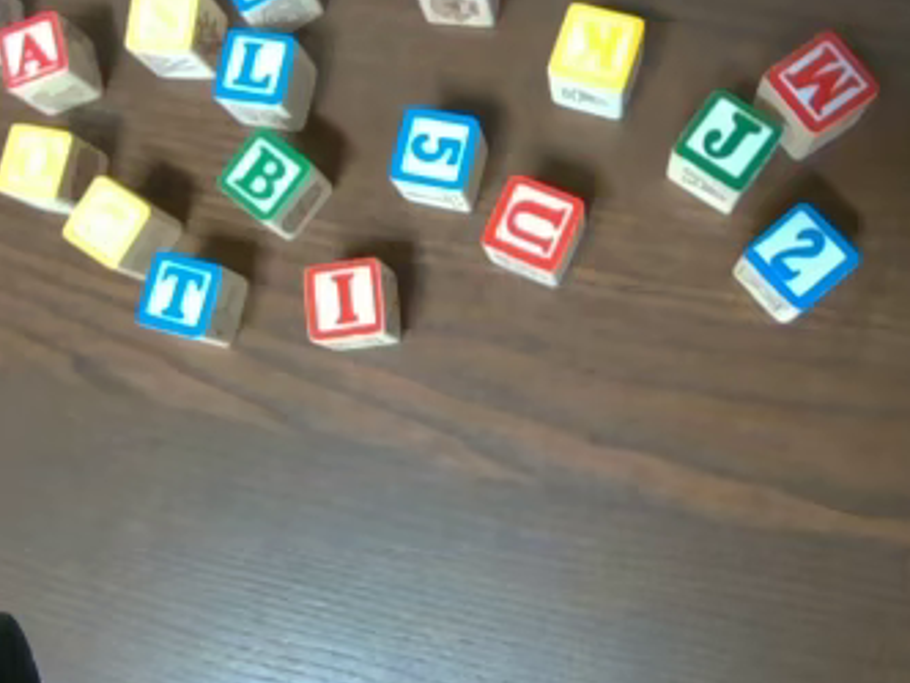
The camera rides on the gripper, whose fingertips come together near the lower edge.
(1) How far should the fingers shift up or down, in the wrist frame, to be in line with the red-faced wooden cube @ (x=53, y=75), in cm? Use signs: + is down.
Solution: -1.6
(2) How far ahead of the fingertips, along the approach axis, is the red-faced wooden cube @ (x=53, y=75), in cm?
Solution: 31.2
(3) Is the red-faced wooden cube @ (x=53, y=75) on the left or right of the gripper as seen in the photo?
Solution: left
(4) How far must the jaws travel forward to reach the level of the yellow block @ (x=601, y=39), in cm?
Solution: 28.1
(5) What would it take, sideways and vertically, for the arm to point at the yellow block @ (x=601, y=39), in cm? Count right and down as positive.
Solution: [+5.4, -3.3]
